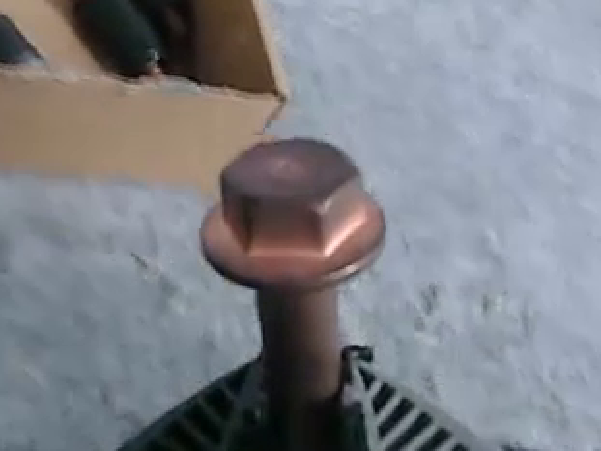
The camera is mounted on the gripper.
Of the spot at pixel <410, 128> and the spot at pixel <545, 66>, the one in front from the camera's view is the spot at pixel <410, 128>.
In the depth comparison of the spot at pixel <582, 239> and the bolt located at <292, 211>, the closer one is the bolt located at <292, 211>.
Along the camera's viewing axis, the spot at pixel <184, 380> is 25.2 cm out.
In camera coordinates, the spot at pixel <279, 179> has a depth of 10.1 cm.
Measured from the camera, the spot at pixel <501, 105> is 41.5 cm away.
